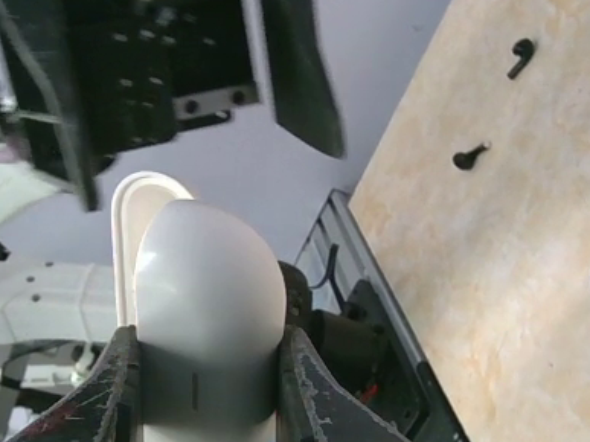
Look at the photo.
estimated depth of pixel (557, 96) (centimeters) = 47
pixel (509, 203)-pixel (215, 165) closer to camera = pixel (509, 203)
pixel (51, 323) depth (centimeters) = 50
